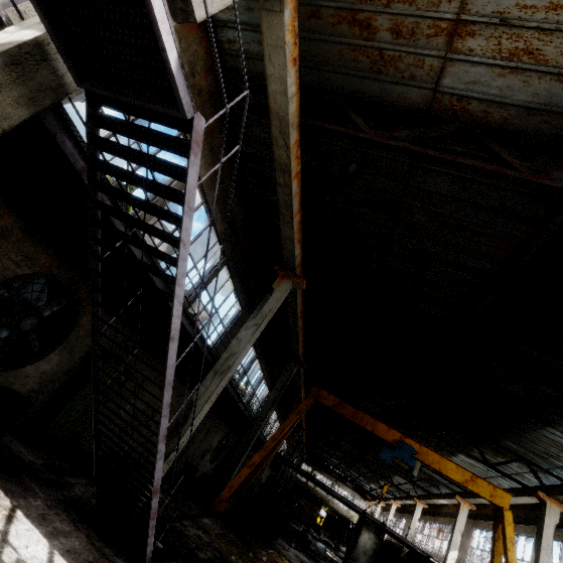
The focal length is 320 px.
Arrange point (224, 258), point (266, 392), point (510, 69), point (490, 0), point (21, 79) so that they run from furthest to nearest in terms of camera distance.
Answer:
point (266, 392) → point (224, 258) → point (510, 69) → point (490, 0) → point (21, 79)

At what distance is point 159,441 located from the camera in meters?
4.10

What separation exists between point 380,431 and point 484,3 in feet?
50.6

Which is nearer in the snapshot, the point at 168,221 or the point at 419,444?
the point at 168,221

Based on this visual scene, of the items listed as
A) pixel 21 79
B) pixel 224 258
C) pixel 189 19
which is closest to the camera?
pixel 21 79

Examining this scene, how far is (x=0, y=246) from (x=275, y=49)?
19.5 feet

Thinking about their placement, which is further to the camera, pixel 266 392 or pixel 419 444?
pixel 266 392

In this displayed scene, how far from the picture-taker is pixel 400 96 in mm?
6893

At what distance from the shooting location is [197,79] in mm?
7963

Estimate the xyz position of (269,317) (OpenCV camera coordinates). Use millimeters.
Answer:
(-405, 1178, 10407)

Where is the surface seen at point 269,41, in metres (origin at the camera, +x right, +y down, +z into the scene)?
(-0.22, -4.15, 5.64)

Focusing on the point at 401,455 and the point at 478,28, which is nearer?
the point at 478,28

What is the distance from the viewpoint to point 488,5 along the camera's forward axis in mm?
5247

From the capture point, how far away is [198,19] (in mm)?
3903

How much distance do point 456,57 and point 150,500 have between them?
904cm

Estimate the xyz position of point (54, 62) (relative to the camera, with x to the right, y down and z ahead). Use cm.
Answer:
(-199, -191, 283)

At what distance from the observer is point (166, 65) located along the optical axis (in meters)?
2.17

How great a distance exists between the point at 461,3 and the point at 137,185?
242 inches

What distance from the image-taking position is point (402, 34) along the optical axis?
6.09m

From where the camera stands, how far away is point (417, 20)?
5.83 m

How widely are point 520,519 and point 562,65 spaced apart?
988 inches

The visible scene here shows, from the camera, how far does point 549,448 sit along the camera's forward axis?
14.1m

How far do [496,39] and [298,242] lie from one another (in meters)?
6.14
